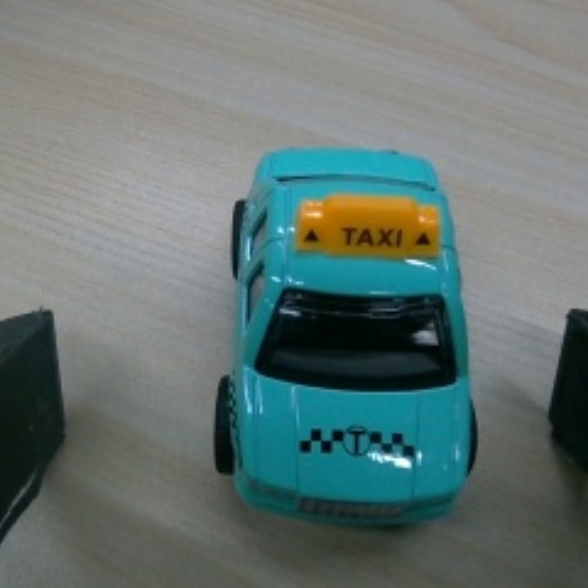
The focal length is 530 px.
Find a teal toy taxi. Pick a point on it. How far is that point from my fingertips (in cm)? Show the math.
Where the fingertips would meet: at (298, 324), depth ~ 11.2 cm
Teal toy taxi: at (346, 422), depth ~ 7.5 cm
Ahead = object depth - fingertip depth = 7.5 - 11.2 = -3.7 cm
Right of the fingertips ~ 0.4 cm
Down from the fingertips ~ 1.2 cm
Straight-line distance = sqrt(ahead**2 + right**2 + down**2) = sqrt((-3.7)**2 + 0.4**2 + 1.2**2) = 3.9 cm
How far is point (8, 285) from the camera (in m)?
0.113
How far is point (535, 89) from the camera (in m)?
0.139
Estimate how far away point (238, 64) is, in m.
0.144
